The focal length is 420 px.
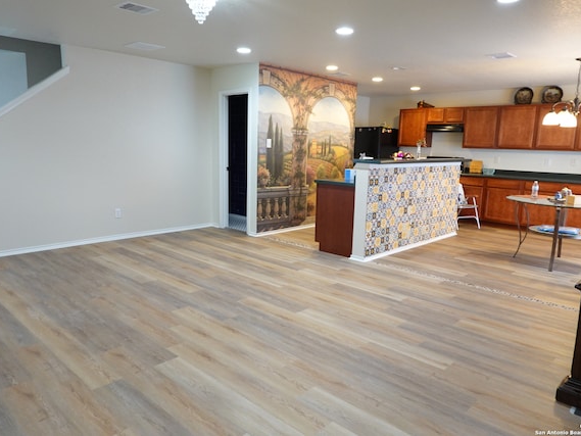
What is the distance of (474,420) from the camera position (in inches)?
81.1

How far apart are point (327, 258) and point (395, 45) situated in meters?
2.47

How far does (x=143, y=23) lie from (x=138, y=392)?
327 centimetres

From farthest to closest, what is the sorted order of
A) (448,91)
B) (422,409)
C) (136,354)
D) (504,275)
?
(448,91), (504,275), (136,354), (422,409)

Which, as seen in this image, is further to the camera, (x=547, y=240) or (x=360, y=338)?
(x=547, y=240)

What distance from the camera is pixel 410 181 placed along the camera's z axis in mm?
5409

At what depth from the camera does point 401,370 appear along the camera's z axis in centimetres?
252

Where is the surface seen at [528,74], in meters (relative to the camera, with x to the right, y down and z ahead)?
(3.32, -2.01, 5.84)

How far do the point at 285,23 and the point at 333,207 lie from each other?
219 cm

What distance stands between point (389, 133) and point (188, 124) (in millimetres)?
4180

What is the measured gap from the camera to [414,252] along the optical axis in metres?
5.35

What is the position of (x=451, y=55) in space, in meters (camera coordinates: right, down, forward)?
(1.87, -1.88, 4.86)

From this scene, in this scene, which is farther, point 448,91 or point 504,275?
point 448,91

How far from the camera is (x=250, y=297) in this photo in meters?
3.65

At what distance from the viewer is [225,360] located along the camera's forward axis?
2.59 m

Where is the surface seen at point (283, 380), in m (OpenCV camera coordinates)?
(-0.04, 0.92, 2.39)

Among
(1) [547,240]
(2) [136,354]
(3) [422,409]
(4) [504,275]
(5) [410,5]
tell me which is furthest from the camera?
(1) [547,240]

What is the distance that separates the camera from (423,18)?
11.5 feet

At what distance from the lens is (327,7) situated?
331 centimetres

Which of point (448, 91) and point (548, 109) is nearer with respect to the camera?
point (548, 109)

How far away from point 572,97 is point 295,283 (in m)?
5.86

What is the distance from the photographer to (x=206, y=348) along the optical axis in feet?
8.97

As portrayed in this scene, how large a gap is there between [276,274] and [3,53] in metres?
5.34
